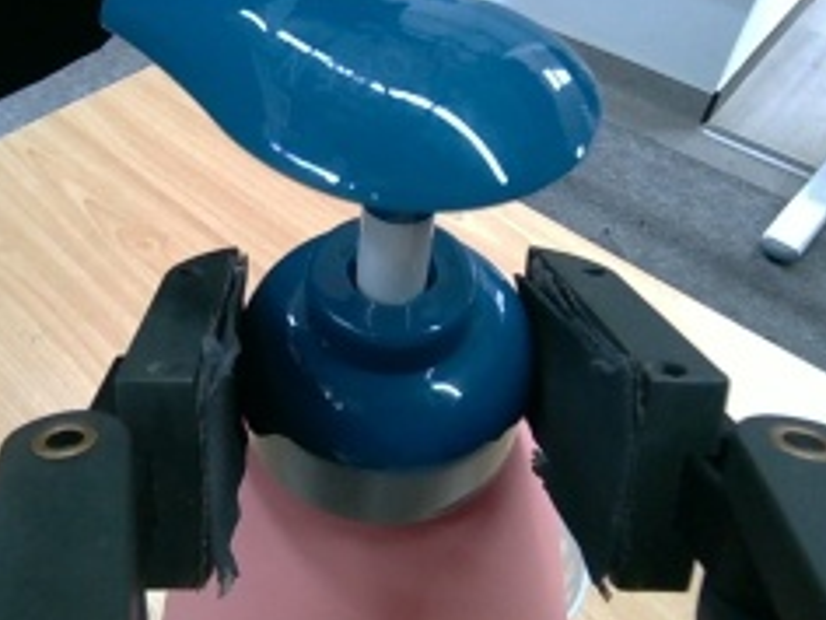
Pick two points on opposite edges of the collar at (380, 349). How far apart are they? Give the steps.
Physical span ~ 3.1 cm
Opposite edges: (248, 334), (526, 366)
Span in the image = sqrt((526 - 248)**2 + (366 - 334)**2) = 280 px
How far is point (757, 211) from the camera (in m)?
1.42
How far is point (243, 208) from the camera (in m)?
0.51
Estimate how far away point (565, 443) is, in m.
0.09
